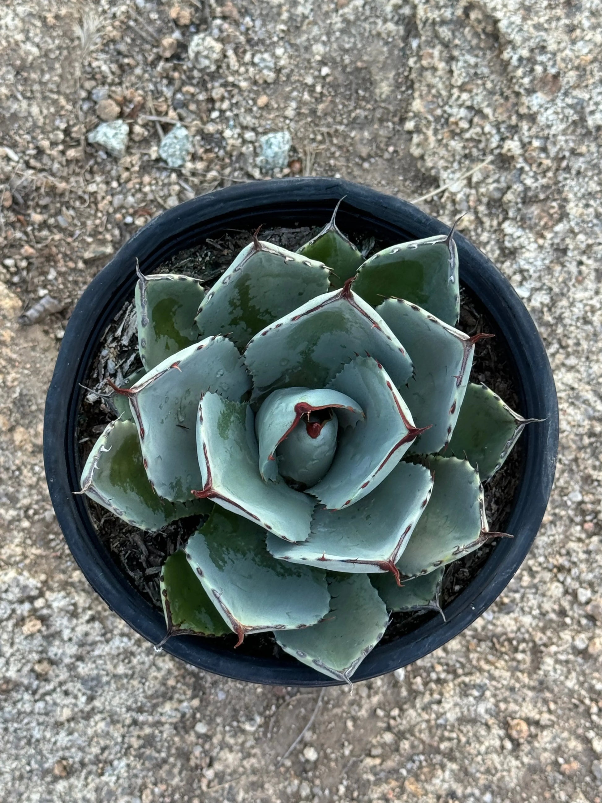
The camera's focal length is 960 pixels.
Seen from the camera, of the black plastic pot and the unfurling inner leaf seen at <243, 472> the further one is the black plastic pot.
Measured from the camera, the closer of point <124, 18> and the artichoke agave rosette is the artichoke agave rosette.
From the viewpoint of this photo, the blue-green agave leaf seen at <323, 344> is 18.4 in away.
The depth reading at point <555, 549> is 28.5 in.
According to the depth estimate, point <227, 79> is 27.9 in from the camera.
